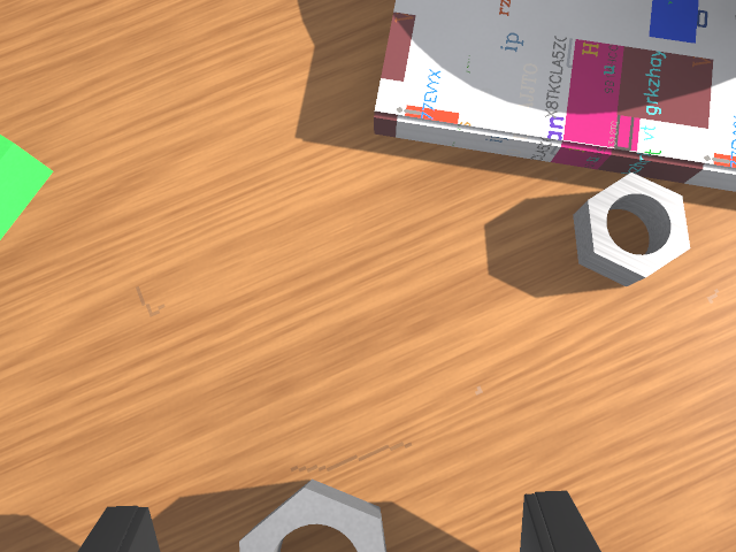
Calculate the distance from pixel 208,102 to the nut @ 654,216.
around 102mm

Distance between pixel 232,352 and pixel 460,246 please
around 54mm

distance camera pixel 460,246
around 135mm

Pixel 286,497 and pixel 116,277: distance?
around 60mm

What's the depth to the nut @ 654,216?
around 130mm

Using depth, how far is pixel 242,23 from pixel 197,460?
around 101mm

Tell me how far into the scene pixel 197,460 sits, measured from the camera.
around 126mm

Looking at this photo, is pixel 242,23 or pixel 286,497 farther from where the picture was taken?
pixel 242,23

